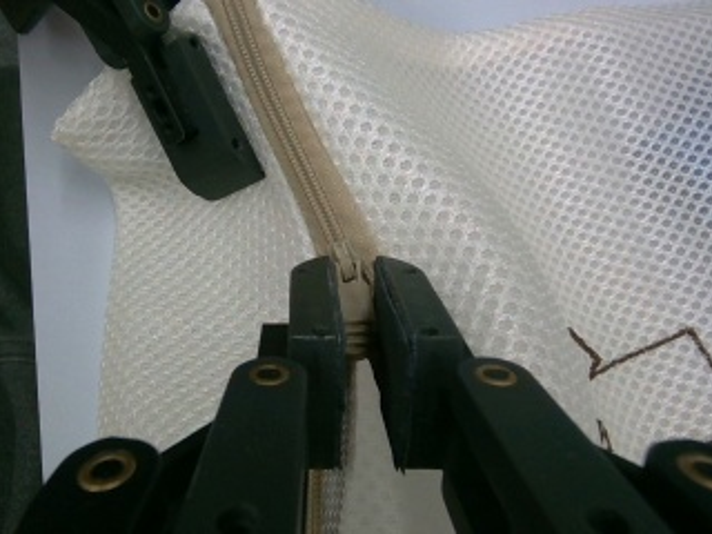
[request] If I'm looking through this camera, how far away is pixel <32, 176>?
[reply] It's 6.1 in away.
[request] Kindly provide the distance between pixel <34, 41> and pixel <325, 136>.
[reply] Looks like 5.8 in.
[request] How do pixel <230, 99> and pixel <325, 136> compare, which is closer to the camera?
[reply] Pixel <325, 136> is closest.
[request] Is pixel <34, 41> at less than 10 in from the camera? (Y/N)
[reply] Y
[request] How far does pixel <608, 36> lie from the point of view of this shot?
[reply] It's about 7.3 in away.
